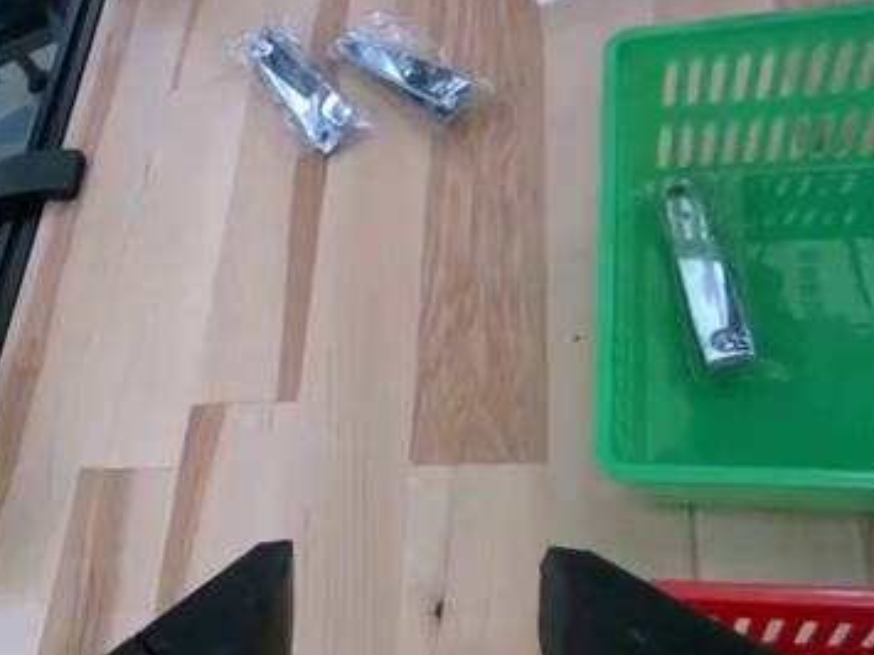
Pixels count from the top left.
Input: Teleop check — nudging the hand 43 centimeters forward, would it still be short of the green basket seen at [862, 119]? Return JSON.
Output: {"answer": false}
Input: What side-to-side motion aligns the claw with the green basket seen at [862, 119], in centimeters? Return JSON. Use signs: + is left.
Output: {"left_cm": -15.9}
